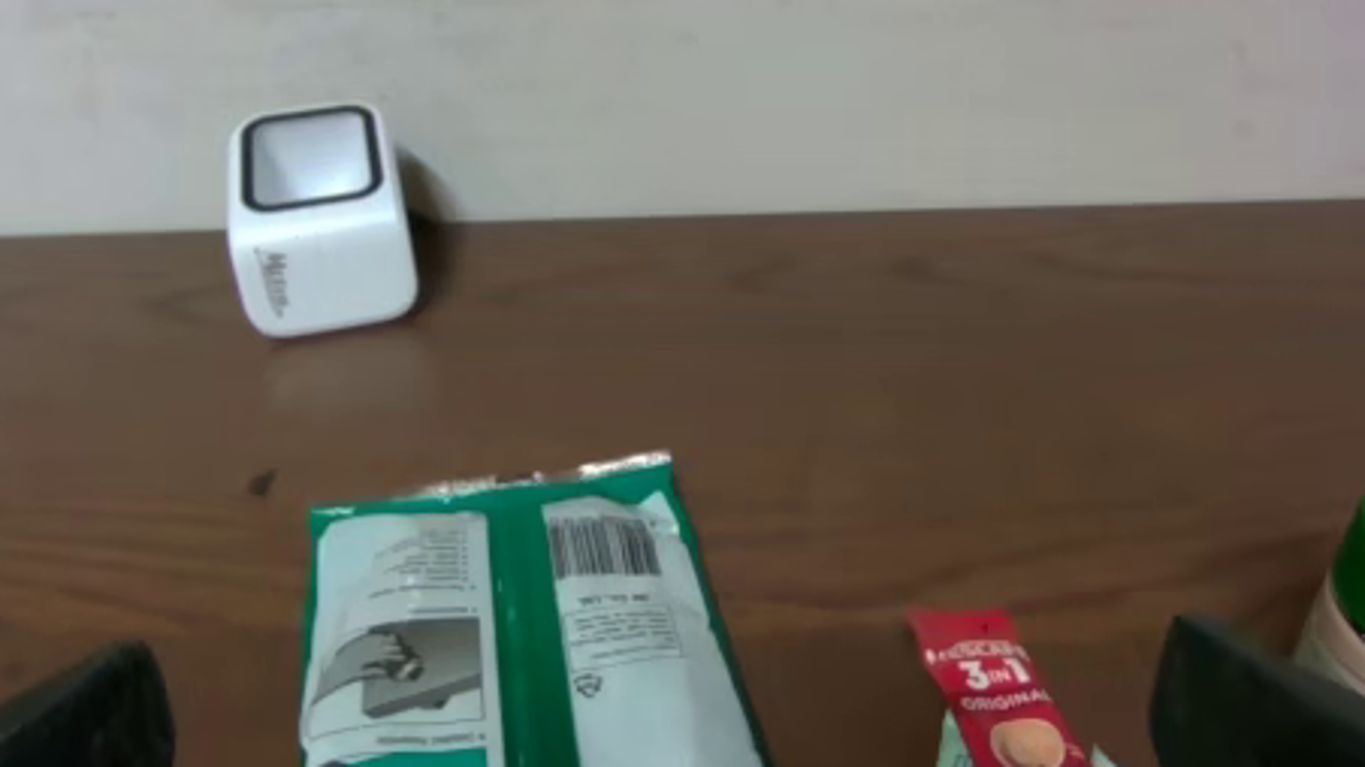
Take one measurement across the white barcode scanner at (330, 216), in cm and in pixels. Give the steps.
Actual span ≈ 8.6 cm
Edge pixels: (227, 234), (403, 205)
Span in pixels = √((403 - 227)² + (234 - 205)²) = 178 px
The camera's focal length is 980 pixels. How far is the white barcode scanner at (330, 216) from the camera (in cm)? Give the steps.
Depth = focal length × actual span / span in pixels = 980 × 8.6 / 178 = 47.3 cm
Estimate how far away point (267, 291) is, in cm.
48.9
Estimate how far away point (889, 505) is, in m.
0.372
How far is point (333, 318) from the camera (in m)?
0.503
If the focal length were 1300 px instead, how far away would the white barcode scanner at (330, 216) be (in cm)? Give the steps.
Depth = focal length × actual span / span in pixels = 1300 × 8.6 / 178 = 62.8 cm
